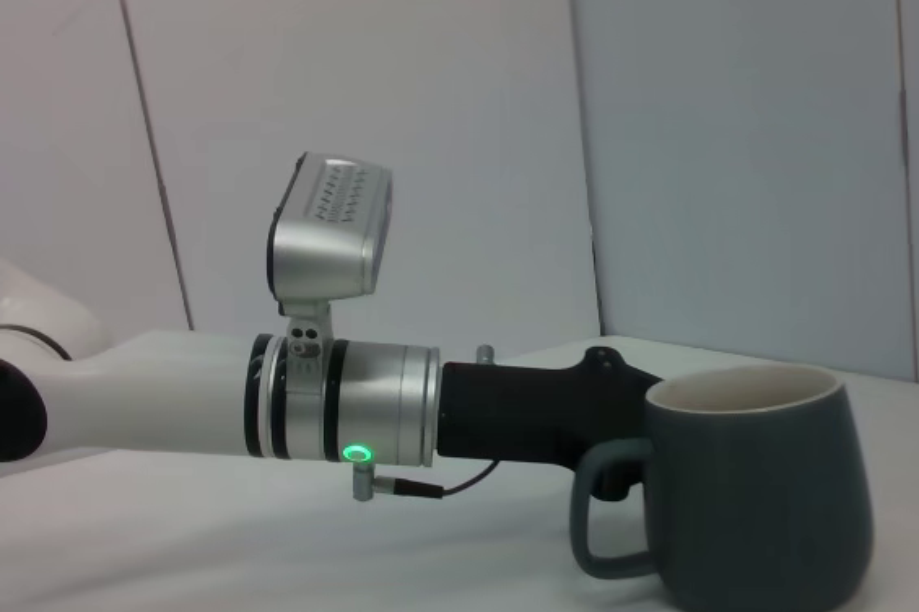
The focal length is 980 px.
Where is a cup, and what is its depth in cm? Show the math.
Location: (757, 500)
Edge pixels: (572, 510), (867, 486)
Size in pixels = sqrt((867 - 572)**2 + (510 - 486)**2) = 296 px
True size ~ 12.3 cm
Depth = focal length * true size / size in pixels = 980 * 12.3 / 296 = 40.7 cm
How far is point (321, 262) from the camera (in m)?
0.41
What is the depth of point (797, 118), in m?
0.75
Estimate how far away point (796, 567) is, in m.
0.39
